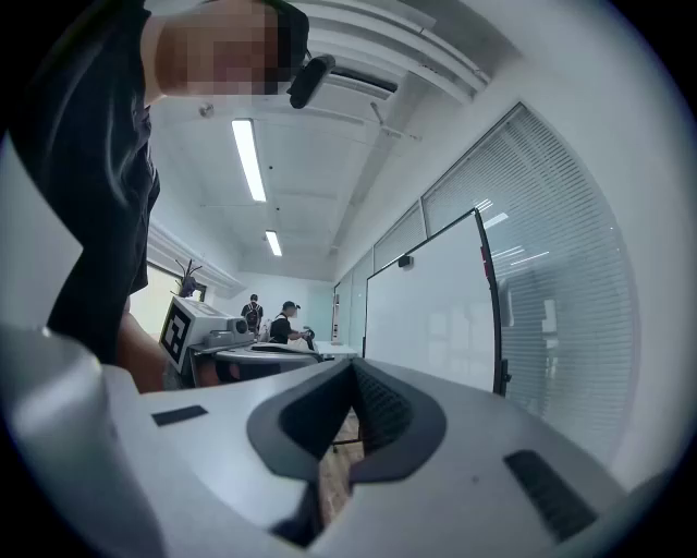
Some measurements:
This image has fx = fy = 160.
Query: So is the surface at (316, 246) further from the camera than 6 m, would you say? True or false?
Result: false
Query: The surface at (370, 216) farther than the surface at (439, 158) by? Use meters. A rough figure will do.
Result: 1.4 m
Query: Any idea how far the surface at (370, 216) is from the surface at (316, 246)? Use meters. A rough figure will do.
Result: 2.5 m
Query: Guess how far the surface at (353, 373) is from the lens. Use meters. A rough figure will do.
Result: 0.1 m
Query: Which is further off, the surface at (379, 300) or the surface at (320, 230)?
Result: the surface at (320, 230)
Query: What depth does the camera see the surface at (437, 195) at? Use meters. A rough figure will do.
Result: 1.2 m
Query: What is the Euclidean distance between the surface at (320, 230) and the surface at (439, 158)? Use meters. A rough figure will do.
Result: 3.1 m
